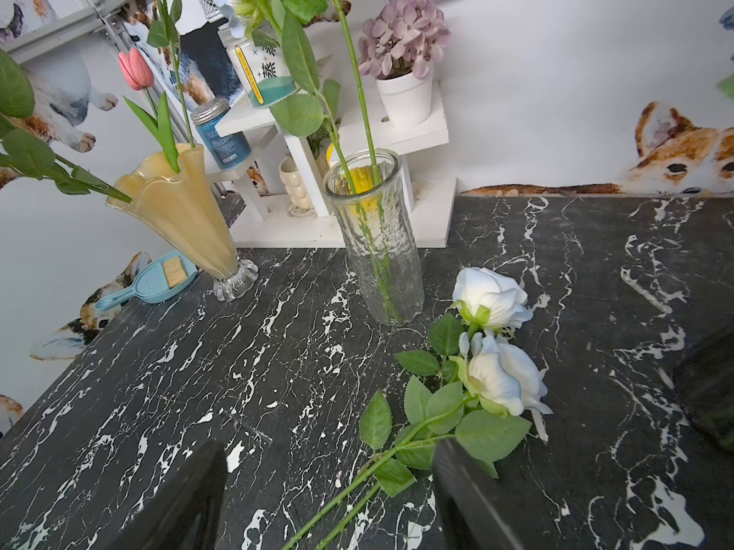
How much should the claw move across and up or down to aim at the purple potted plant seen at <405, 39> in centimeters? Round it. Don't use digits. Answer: Eight centimetres to the right; fifteen centimetres up.
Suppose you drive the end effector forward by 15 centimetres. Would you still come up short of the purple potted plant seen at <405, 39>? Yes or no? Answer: Yes.
